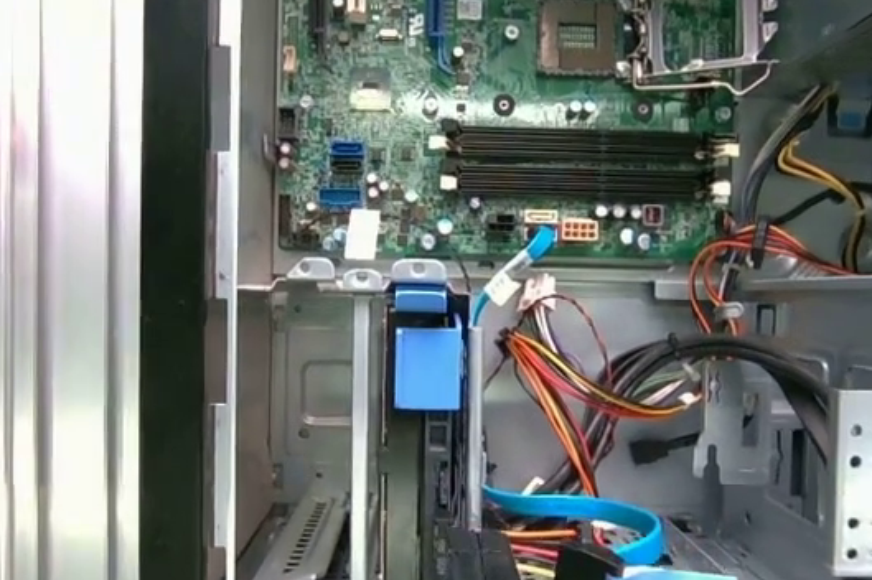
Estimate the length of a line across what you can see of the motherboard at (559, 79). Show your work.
Real size ≈ 23.5 cm
Edge pixels: (280, 75), (730, 83)
Size in pixels = √((730 − 280)² + (83 − 75)²) = 450 px
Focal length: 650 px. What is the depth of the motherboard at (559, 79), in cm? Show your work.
Distance from the camera = focal length × real size ÷ size in pixels = 650 × 23.5 ÷ 450 = 33.9 cm
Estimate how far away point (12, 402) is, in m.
0.365
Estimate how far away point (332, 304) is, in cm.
36.3
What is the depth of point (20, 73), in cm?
36.1
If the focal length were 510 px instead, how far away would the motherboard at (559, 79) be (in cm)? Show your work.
Distance from the camera = focal length × real size ÷ size in pixels = 510 × 23.5 ÷ 450 = 26.6 cm
